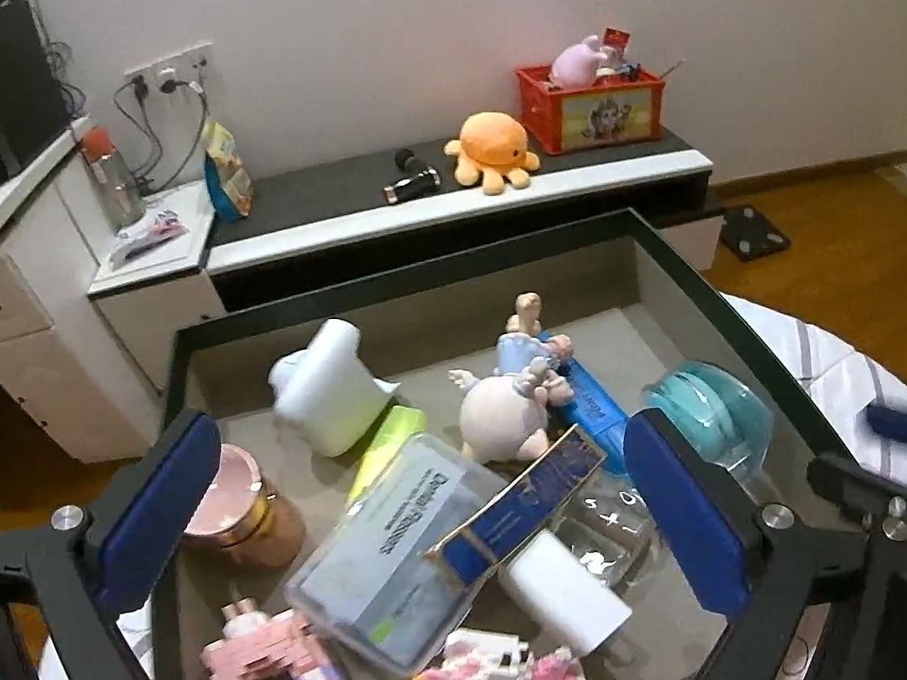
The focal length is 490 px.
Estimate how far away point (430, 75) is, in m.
1.15
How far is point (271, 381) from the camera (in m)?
0.24
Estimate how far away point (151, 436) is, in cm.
102.8
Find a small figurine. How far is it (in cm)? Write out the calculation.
Position in the image: (489, 148)
Opposite edges: (455, 169), (526, 140)
Size in pixels = √((526 − 455)² + (169 − 140)²) = 77 px
Physical size ≈ 16.2 cm
Distance = focal length × physical size / size in pixels = 490 × 16.2 / 77 = 103.1 cm
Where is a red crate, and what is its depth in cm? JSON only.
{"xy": [568, 120], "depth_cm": 104.2}
